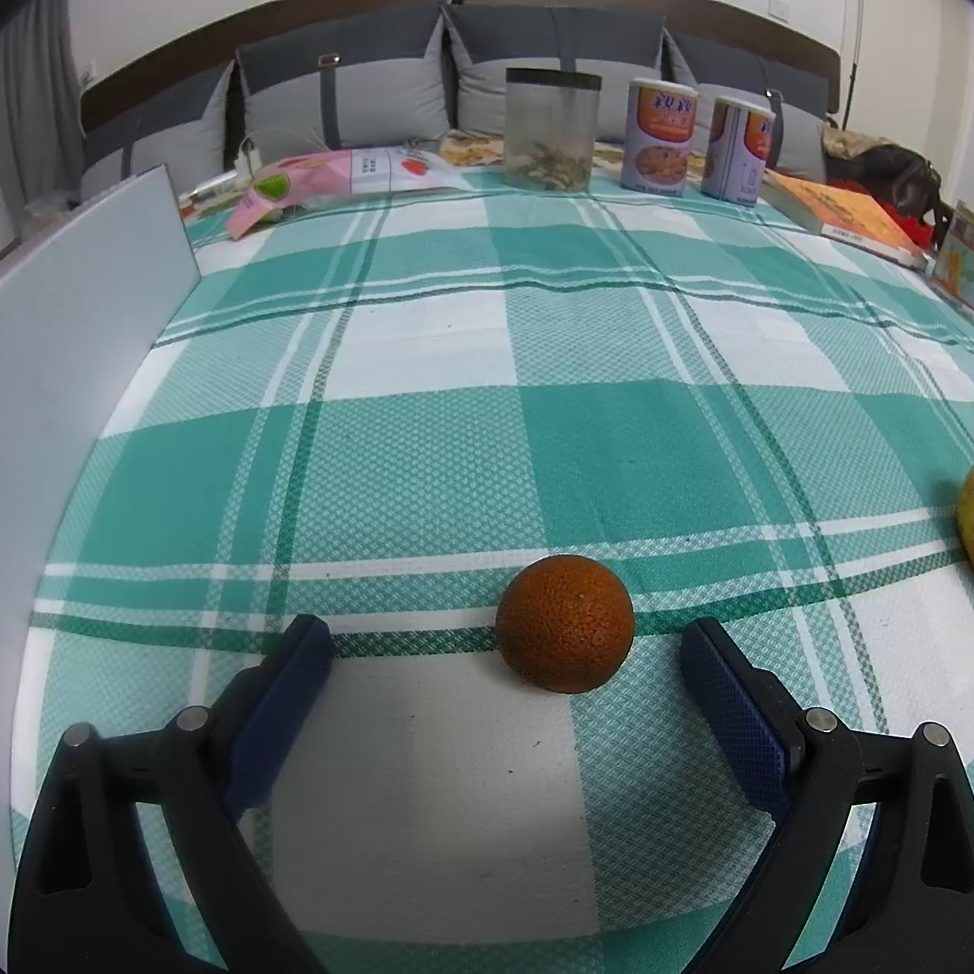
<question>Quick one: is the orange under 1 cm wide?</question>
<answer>Nope</answer>
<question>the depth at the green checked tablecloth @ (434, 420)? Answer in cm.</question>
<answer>16.2 cm</answer>
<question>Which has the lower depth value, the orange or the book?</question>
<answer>The orange</answer>
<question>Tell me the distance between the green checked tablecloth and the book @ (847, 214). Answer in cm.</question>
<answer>55.4 cm</answer>
